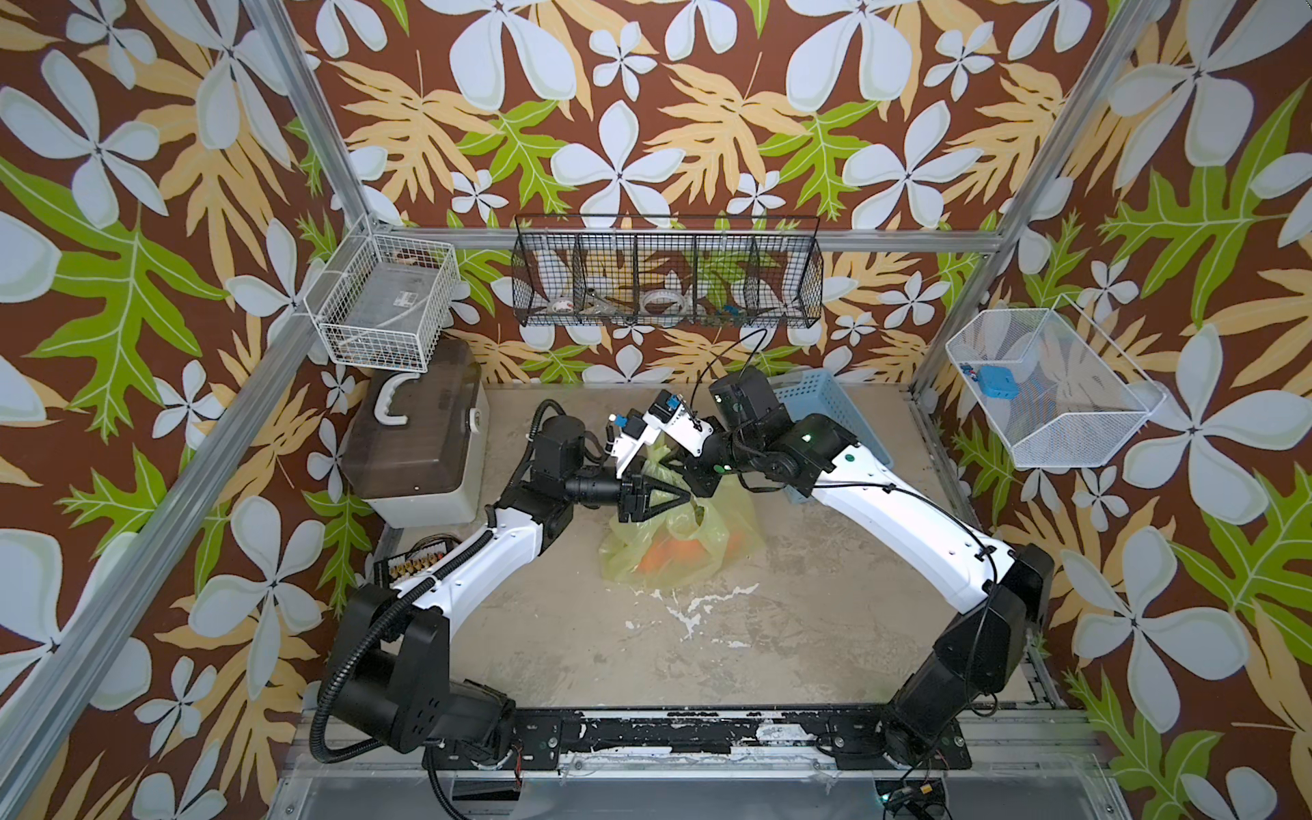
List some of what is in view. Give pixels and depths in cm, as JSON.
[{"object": "black wire basket", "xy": [638, 270], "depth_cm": 98.7}]
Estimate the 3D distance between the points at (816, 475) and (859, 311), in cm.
71.6
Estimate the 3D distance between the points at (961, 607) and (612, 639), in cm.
56.3
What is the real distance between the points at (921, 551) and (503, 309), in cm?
94.4
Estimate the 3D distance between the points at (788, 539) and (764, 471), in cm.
44.9
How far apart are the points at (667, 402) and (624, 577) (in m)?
0.37
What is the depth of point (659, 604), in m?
0.90
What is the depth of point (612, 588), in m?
0.92
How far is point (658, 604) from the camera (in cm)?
89.6
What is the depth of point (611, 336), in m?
1.15
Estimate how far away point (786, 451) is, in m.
0.53
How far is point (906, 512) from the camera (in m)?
0.49
